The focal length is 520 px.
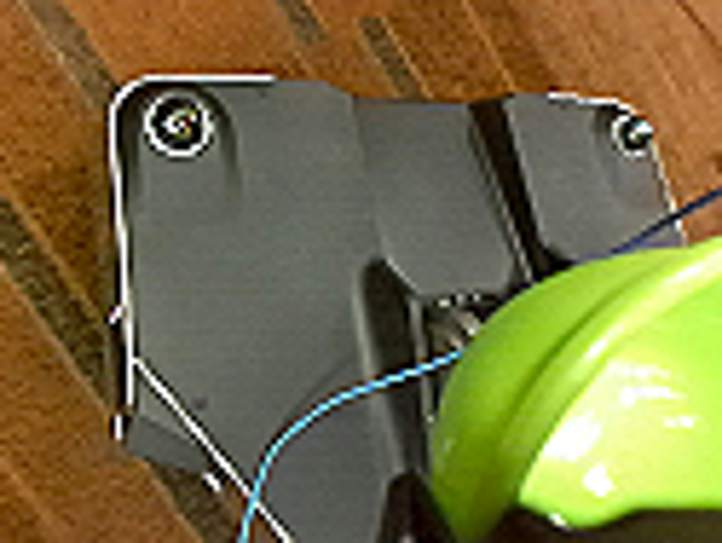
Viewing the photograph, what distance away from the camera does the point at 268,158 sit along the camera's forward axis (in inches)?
19.03

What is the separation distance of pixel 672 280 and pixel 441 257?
437 millimetres

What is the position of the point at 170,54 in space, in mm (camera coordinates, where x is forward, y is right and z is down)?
(748, -275, -313)

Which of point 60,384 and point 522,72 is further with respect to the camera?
point 522,72

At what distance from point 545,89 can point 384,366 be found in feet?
2.607

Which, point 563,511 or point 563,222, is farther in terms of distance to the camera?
point 563,222

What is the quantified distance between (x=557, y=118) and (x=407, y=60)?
35.3 centimetres

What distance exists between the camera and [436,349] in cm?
45.6

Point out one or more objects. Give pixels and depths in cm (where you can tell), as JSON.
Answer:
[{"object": "wide dark grey plate", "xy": [297, 274], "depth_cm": 44.9}, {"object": "thin blue cable", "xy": [332, 401]}]

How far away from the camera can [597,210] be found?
0.627 meters

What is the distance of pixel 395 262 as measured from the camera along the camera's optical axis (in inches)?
20.40

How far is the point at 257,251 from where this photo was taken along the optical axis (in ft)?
1.462

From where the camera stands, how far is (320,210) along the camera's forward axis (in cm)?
47.8

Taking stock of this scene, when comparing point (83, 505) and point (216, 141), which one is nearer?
point (216, 141)

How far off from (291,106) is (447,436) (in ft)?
1.431

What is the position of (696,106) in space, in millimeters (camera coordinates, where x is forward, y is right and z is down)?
(1102, 691, -341)

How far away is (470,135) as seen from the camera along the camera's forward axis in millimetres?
617

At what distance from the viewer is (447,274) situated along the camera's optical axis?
0.541 m
